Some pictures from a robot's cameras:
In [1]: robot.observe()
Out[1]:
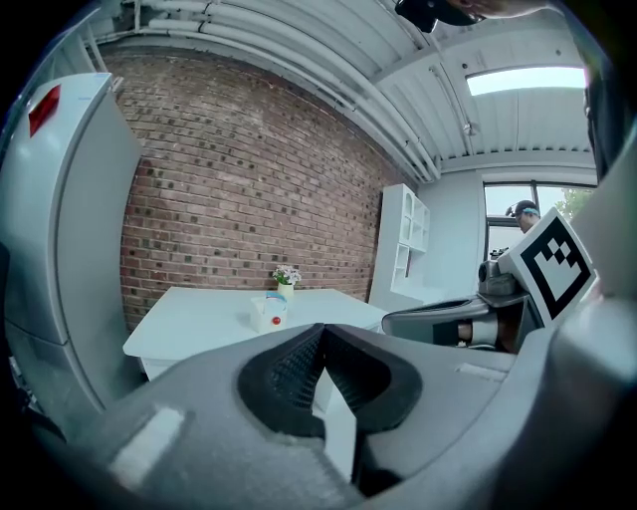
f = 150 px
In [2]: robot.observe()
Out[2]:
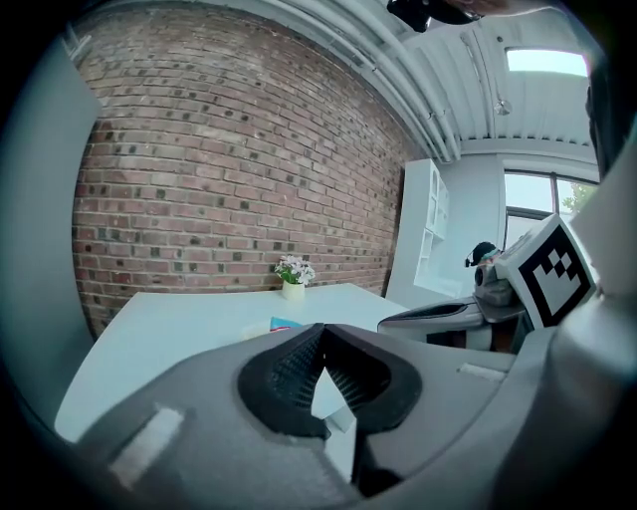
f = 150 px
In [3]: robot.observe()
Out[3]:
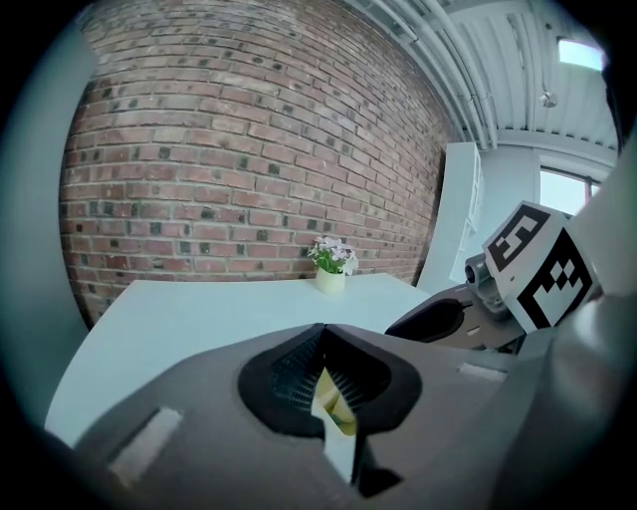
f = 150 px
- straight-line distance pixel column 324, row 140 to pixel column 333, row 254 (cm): 44.2
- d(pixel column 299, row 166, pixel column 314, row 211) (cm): 18.1
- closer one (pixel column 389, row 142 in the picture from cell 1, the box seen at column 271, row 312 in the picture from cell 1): box seen at column 271, row 312 in the picture from cell 1
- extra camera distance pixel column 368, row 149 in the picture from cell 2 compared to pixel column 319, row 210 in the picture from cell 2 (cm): 14.9
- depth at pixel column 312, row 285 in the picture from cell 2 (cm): 90.7
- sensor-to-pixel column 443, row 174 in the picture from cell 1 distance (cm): 196.1
